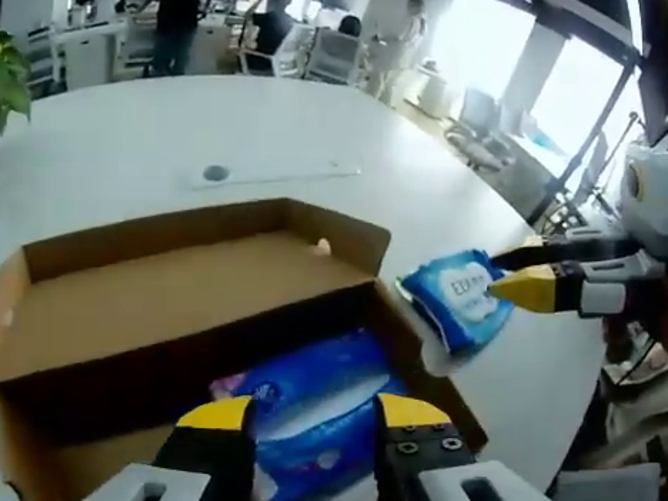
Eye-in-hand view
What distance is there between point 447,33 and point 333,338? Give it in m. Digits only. 5.290
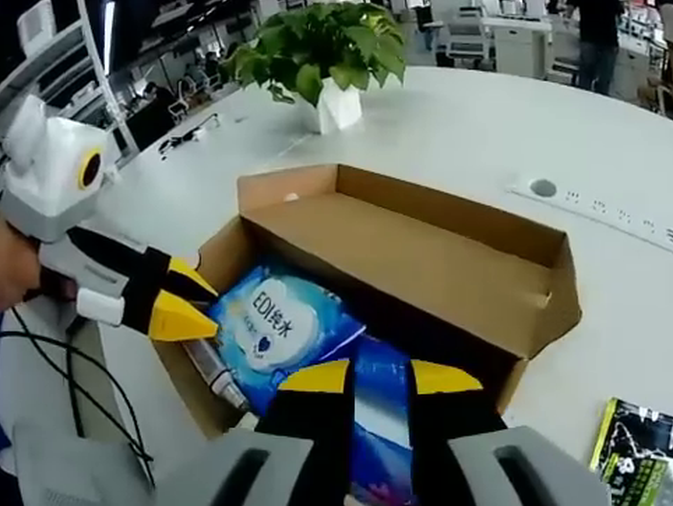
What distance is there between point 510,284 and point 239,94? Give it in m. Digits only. 1.614
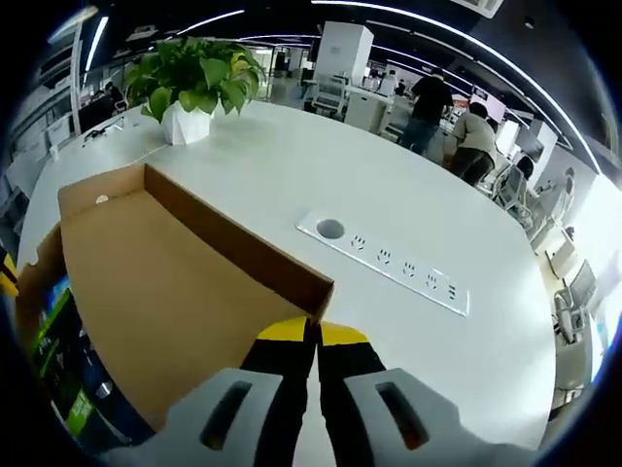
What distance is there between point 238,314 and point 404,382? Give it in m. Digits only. 0.134
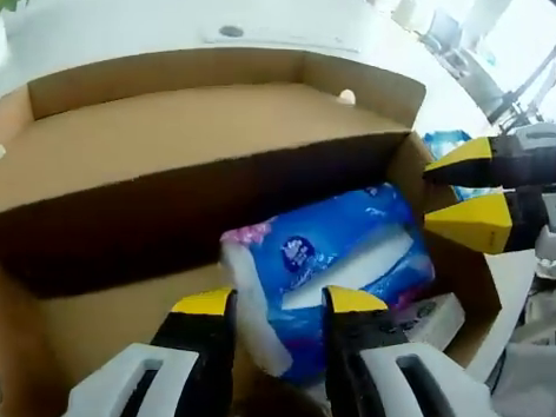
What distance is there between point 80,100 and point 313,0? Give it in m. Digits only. 0.630
